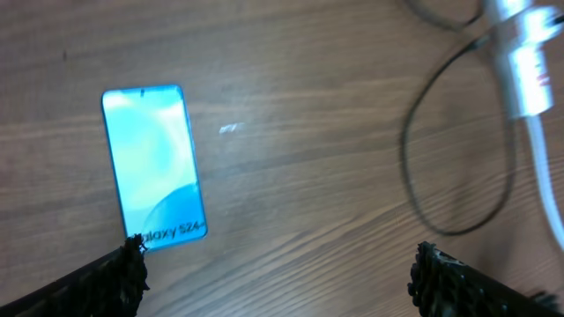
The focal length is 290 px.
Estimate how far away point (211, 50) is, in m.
0.309
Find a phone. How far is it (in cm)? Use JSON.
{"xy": [145, 114], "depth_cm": 27.8}
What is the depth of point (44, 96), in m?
0.259
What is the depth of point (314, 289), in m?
0.334
